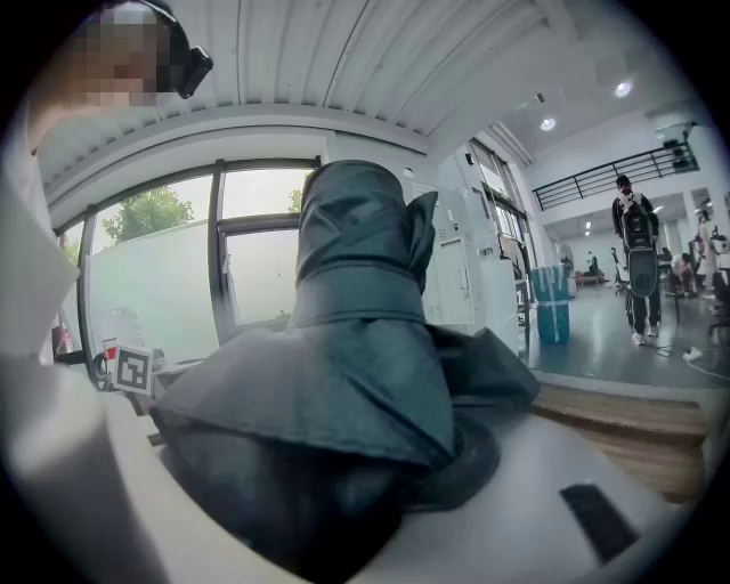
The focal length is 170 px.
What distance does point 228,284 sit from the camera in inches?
42.69

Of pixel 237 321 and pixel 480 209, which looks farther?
pixel 480 209

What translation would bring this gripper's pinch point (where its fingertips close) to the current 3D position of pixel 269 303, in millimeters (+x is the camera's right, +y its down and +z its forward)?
(-725, 6, 1106)

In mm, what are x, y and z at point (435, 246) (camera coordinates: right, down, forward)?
(353, -252, 828)

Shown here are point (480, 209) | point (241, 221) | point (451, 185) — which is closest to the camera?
point (241, 221)

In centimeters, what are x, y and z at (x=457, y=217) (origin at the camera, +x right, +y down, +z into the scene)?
(66.1, -56.8, 109.1)

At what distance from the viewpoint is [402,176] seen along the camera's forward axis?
0.91 meters

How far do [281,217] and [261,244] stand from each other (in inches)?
10.61

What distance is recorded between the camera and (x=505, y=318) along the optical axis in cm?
119.1

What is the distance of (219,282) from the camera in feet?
3.37

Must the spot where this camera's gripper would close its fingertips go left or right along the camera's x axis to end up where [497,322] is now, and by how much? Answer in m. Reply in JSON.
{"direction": "right", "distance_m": 1.022}

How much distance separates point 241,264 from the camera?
1.14 metres

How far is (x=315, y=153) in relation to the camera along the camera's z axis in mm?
1339

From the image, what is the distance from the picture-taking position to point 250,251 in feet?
3.81

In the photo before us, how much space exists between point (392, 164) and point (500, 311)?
167.1 centimetres

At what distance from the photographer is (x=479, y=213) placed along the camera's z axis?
1335 millimetres

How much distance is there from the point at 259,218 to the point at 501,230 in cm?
409.1

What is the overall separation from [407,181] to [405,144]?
1.15m

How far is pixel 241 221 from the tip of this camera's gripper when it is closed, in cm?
151.0

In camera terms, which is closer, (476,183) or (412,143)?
(412,143)

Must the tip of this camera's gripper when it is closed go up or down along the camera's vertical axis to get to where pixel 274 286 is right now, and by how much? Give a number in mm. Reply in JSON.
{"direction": "up", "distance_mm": 124}

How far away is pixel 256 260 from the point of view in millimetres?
1180

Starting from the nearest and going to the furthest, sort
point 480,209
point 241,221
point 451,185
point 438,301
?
point 438,301
point 241,221
point 480,209
point 451,185

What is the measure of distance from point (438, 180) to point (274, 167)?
1783mm

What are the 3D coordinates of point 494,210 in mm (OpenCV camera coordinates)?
(2641, -1766, 2848)

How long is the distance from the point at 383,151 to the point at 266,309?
1.85m

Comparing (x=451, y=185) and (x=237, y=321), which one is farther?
(x=451, y=185)
